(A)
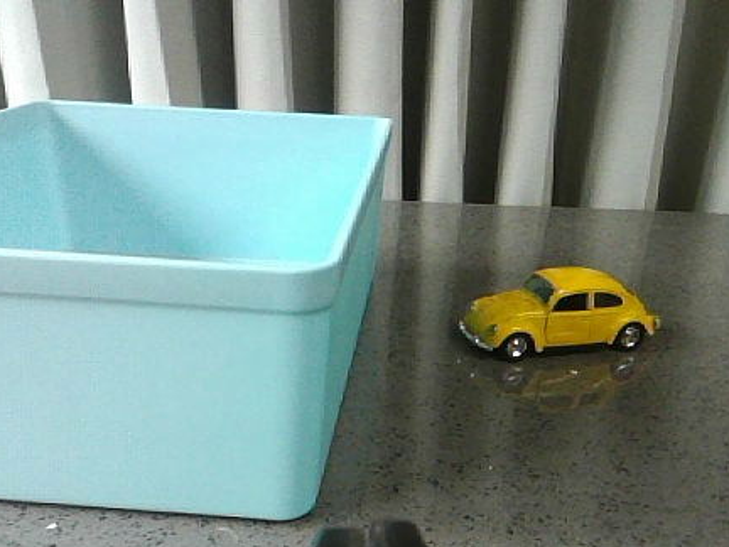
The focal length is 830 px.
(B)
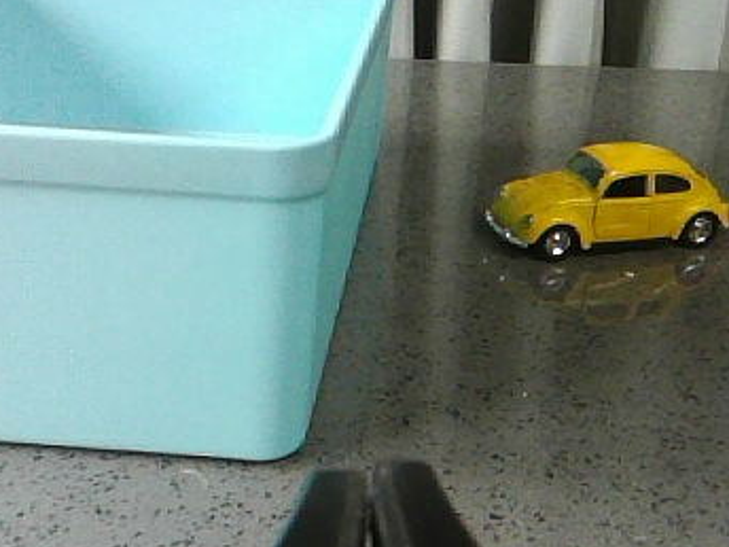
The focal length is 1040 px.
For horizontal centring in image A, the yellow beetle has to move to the left.
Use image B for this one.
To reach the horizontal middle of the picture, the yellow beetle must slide left.
